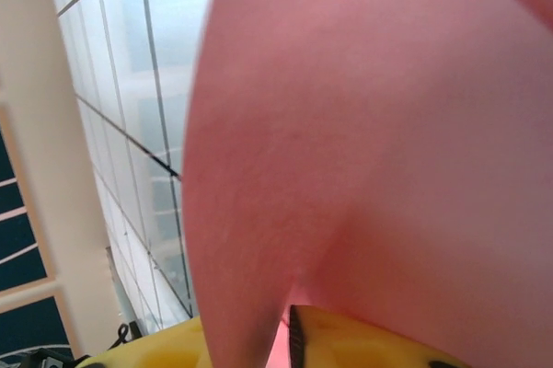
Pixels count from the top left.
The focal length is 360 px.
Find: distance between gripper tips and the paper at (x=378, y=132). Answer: Approximately 5.6 cm.
